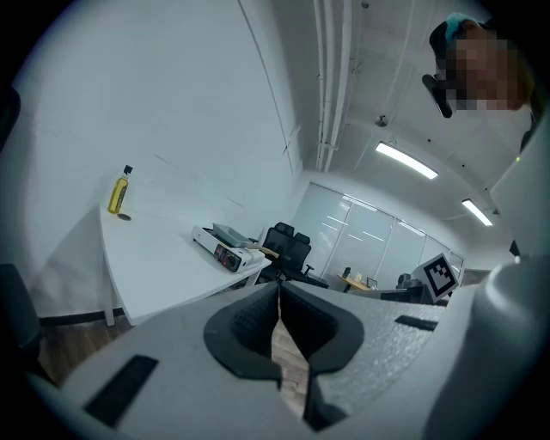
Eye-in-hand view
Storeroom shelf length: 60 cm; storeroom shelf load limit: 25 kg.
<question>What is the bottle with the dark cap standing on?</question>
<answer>The white table</answer>
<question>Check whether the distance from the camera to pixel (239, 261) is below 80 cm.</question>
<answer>yes</answer>
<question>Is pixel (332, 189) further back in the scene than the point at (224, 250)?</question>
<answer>yes</answer>
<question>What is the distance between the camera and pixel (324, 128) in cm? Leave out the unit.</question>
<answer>179</answer>
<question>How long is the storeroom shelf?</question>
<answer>60 cm</answer>
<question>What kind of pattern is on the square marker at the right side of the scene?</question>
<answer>A black-and-white blocky pattern</answer>
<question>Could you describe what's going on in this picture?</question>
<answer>A wide fisheye view shows an office-like room with white walls, a white table, dark office chairs and glass partitions. A gripper with dark jaws is in the foreground, and a person with a blurred face is at the upper right. Bright strip lights hang from the ceiling.</answer>
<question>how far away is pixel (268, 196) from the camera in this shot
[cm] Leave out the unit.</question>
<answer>197</answer>
